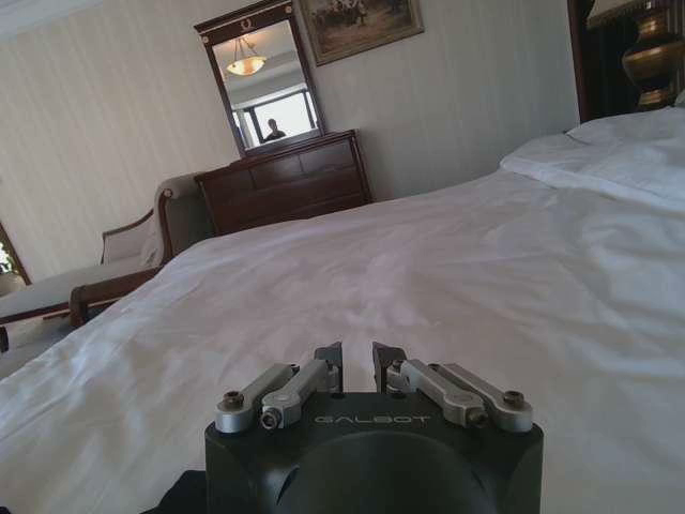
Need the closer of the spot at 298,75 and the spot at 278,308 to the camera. spot at 278,308
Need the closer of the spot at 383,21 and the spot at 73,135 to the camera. spot at 383,21
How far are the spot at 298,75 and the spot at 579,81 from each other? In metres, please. 1.93
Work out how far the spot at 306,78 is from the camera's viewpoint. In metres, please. 3.01
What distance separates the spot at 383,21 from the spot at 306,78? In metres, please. 0.65
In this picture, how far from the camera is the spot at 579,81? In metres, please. 2.77
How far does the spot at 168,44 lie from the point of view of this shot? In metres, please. 3.07
